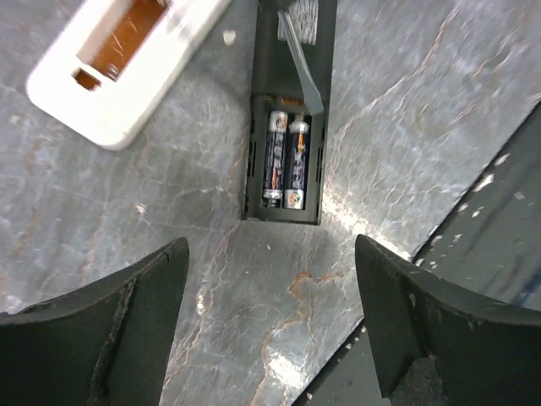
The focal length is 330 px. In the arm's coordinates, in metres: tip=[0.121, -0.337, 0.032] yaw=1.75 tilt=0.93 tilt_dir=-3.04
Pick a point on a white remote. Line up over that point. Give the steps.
White remote: at (102, 78)
Spot straight below the gripper: (266, 244)
Offset right in the picture ≈ -0.073 m
Offset up in the picture ≈ 0.074 m
Picture right, in the arm's axes = (cos(yaw), sin(yaw)) = (cos(1.75), sin(1.75)) = (-0.178, 0.984)
Picture up, in the arm's axes = (-sin(yaw), cos(yaw)) = (-0.984, -0.178)
Move = offset right * picture right + offset up * picture up = -0.073 * (-0.178, 0.984) + 0.074 * (-0.984, -0.178) = (-0.060, -0.085) m
Target = tip + move = (0.121, -0.337) + (-0.060, -0.085) = (0.061, -0.422) m
Distance to move = sqrt((-0.060)^2 + (-0.085)^2) = 0.104 m
Lined up before the move (within 0.02 m)? 0.104 >= 0.02, so no
